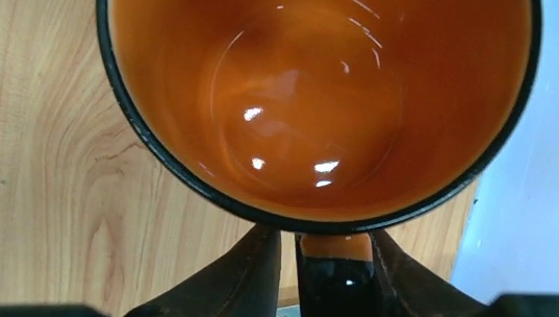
- What's the depth of point (374, 220) in this frame? Round it.
- ~8cm.
- Point (30, 262) vs point (333, 118), which is nearer the lens?
- Point (333, 118).
- Measure point (364, 67) to point (162, 262), straight line. Round it.
- ~18cm.
- Calculate the distance from point (30, 262) to point (486, 212). Round it.
- ~41cm.
- whats closer to the camera point (364, 67) or point (162, 262)
- Point (364, 67).
- Who is nearer to the camera, point (212, 104) or point (486, 212)?
- Point (212, 104).
